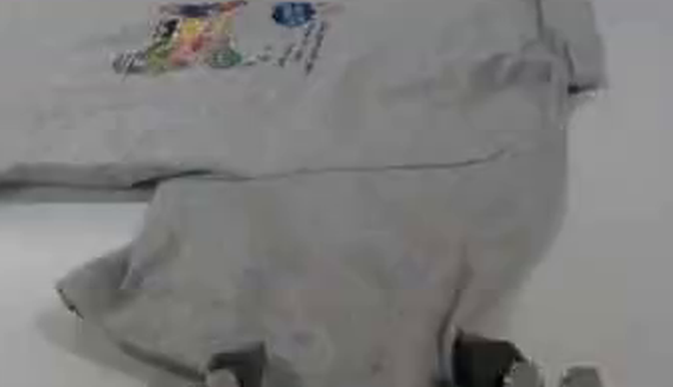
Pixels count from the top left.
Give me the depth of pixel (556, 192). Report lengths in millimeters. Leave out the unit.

261

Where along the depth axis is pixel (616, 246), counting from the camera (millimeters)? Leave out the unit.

236

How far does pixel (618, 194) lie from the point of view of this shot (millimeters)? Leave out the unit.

259

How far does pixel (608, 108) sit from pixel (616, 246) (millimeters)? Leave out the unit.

97

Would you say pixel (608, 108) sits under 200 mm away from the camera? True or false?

False

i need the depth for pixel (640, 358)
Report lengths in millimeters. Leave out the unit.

197

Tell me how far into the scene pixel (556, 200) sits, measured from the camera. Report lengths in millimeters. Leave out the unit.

258

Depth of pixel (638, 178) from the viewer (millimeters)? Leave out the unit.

266

